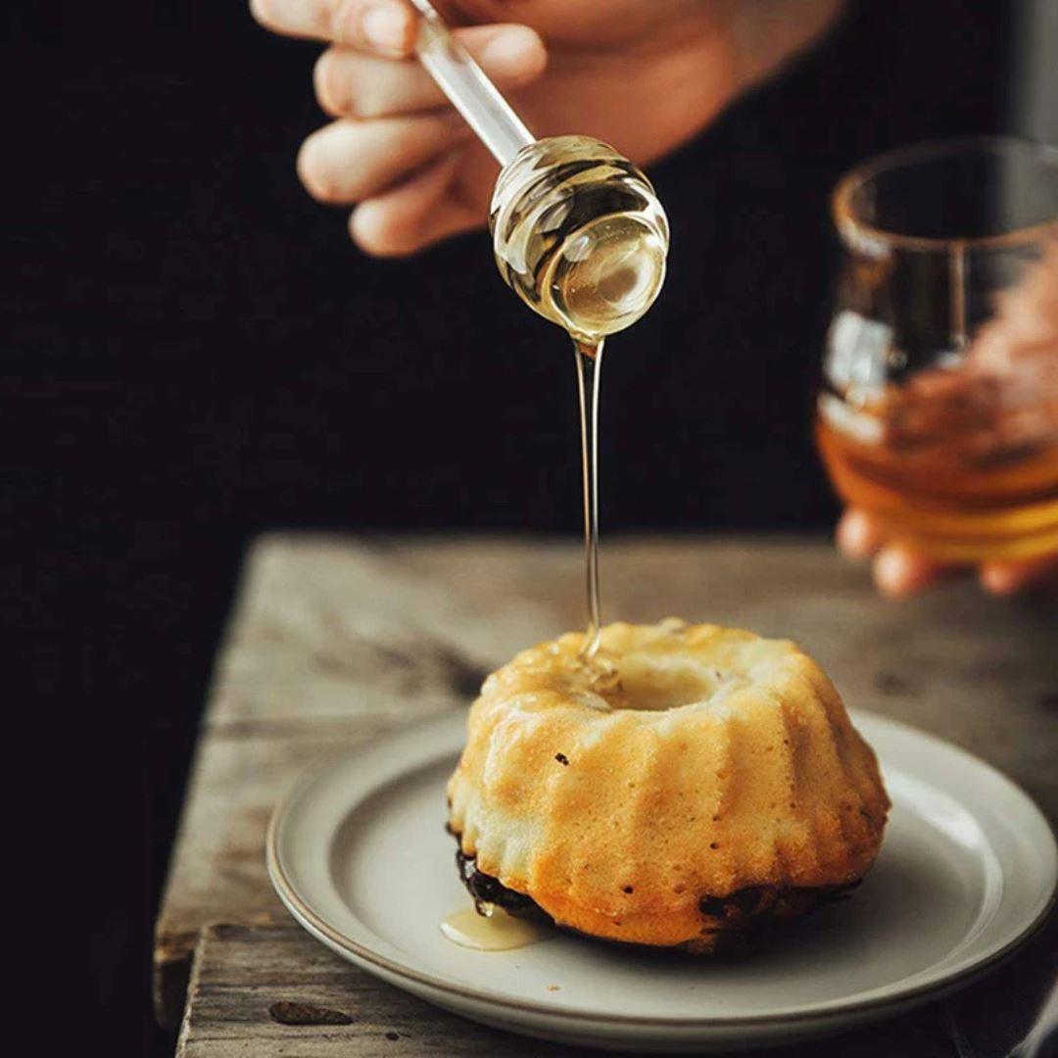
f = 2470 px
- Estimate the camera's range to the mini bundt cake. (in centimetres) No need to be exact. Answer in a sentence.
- The camera is separated from the mini bundt cake by 53 cm.
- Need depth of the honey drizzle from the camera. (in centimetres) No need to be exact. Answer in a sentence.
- The camera is separated from the honey drizzle by 57 cm.
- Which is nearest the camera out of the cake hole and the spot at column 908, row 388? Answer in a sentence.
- Between the cake hole and the spot at column 908, row 388, the one closer to the camera is the cake hole.
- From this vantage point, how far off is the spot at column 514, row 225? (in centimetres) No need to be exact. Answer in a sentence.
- The distance from the camera to the spot at column 514, row 225 is 53 cm.
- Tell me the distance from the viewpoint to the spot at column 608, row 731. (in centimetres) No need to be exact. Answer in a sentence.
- In this image, the depth of the spot at column 608, row 731 is roughly 54 cm.
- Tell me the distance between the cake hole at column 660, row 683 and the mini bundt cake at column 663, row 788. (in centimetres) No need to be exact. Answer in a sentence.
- The straight-line distance between the cake hole at column 660, row 683 and the mini bundt cake at column 663, row 788 is 5 cm.
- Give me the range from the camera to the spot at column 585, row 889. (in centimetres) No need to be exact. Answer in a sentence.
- Along the camera's viewing axis, the spot at column 585, row 889 is 53 cm out.
